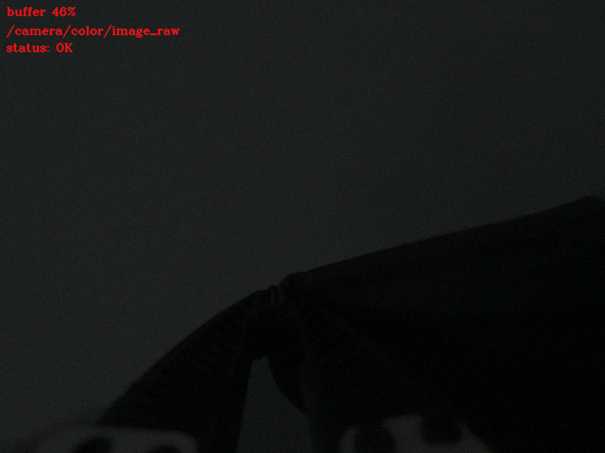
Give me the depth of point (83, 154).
304 millimeters
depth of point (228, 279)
352 millimeters
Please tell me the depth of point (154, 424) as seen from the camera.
81 millimeters
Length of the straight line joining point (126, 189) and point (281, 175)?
113 millimeters
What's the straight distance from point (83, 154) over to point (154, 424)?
271 millimeters
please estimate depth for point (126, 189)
309 millimeters
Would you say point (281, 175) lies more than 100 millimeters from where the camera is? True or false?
True
